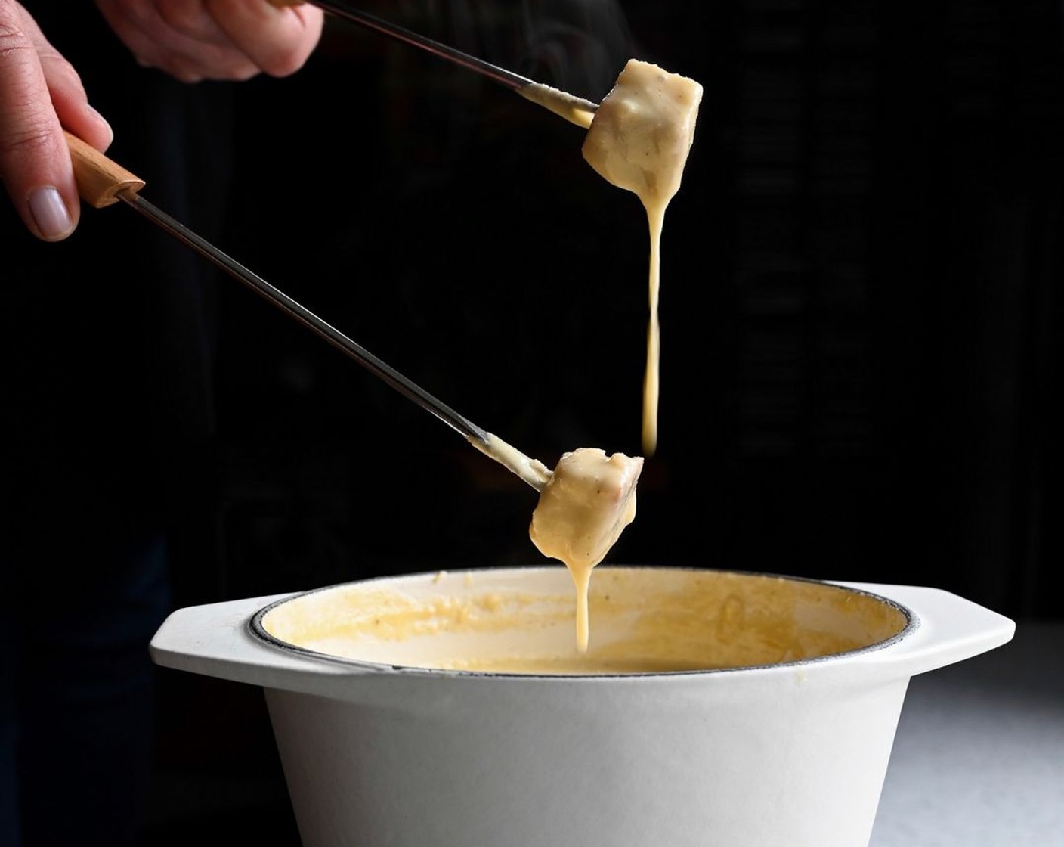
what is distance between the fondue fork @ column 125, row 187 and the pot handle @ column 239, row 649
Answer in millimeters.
140 millimeters.
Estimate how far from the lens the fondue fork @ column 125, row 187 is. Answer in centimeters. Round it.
56 centimeters.
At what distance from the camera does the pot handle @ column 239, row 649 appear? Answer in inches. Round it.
20 inches.
